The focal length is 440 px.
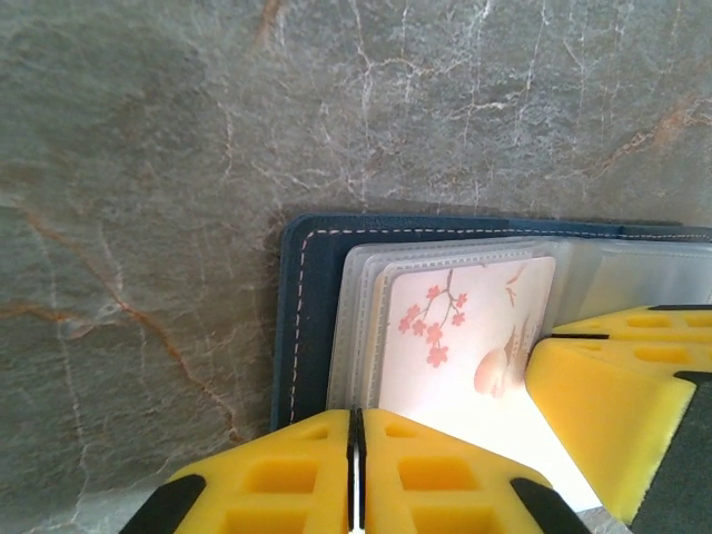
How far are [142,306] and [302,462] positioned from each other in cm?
3.8

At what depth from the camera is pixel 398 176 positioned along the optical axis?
0.091 metres

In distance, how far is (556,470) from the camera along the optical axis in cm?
14.1

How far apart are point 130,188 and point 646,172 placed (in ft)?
0.463

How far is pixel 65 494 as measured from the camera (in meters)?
0.079

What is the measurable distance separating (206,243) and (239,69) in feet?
0.097

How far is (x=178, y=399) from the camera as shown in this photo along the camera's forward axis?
83 mm

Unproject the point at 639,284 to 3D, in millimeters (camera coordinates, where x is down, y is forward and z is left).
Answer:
(5, 128, -85)

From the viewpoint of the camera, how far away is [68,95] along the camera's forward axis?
62 millimetres

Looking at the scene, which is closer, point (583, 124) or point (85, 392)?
point (85, 392)

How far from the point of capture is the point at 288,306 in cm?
8.3

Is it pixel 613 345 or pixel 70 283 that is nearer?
pixel 70 283

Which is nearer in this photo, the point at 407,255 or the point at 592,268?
the point at 407,255

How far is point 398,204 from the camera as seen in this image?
0.093 meters

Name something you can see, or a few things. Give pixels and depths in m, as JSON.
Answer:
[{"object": "credit cards", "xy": [467, 323], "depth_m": 0.099}, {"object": "navy wallet", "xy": [303, 323], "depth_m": 0.085}]

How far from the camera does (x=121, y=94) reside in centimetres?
6.5

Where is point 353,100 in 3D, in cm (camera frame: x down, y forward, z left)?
(-3.1, 8.2, 0.0)

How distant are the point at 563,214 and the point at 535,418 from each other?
0.059 metres
